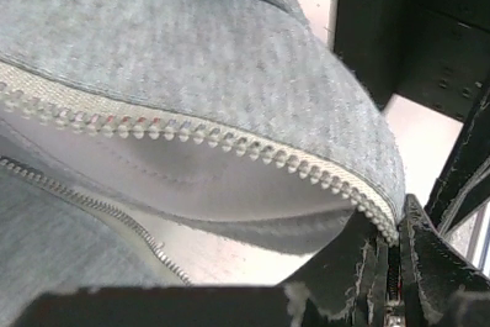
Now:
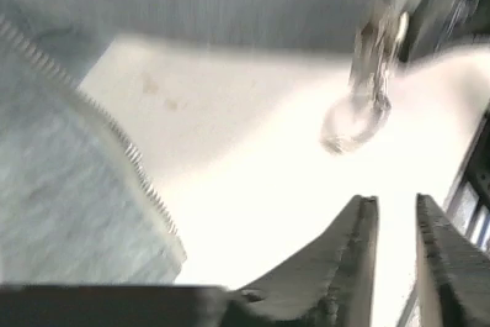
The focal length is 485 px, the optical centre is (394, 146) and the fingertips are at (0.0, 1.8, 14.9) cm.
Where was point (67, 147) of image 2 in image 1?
[80, 240]
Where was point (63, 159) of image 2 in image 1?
[79, 251]
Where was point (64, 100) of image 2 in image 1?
[69, 204]
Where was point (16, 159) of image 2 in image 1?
[38, 260]
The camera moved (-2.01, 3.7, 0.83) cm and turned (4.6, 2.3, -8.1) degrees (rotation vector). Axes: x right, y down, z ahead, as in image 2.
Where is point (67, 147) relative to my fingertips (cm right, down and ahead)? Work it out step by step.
Same point in image 1: (80, 240)
Lens distortion: small
Without the rotation = (80, 240) rotated by (-4.6, -2.3, 8.1) degrees = (33, 235)
Parallax in y = 235 - 147 = 88 px
Pixels from centre = 235 - 146 = 89 px
Depth = (focal length · move down - pixels from centre · move ahead) / parallax = (485 · 3.7 - 89 · 0.83) / 88 = (1794.5 - 73.87) / 88 = 1720.63 / 88 = 19.6 cm
Right of the camera ≈ -13.5 cm
Down from the camera ≈ 0.0 cm
Offset = (right, down, depth) - fingertips = (-13.5, 0.0, 19.6) - (0.0, 1.8, 14.9) = (-13.5, -1.8, 4.7) cm
Between the fingers? no
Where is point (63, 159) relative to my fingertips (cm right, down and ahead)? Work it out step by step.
Same point in image 1: (79, 251)
Lens distortion: small
Without the rotation = (79, 251) rotated by (-4.6, -2.3, 8.1) degrees = (30, 247)
Parallax in y = 247 - 159 = 88 px
Pixels from centre = 247 - 146 = 101 px
Depth = (focal length · move down - pixels from centre · move ahead) / parallax = (485 · 3.7 - 101 · 0.83) / 88 = (1794.5 - 83.83) / 88 = 1710.67 / 88 = 19.4 cm
Right of the camera ≈ -13.4 cm
Down from the camera ≈ 0.5 cm
Offset = (right, down, depth) - fingertips = (-13.4, 0.5, 19.4) - (0.0, 1.8, 14.9) = (-13.4, -1.3, 4.5) cm
Between the fingers? no
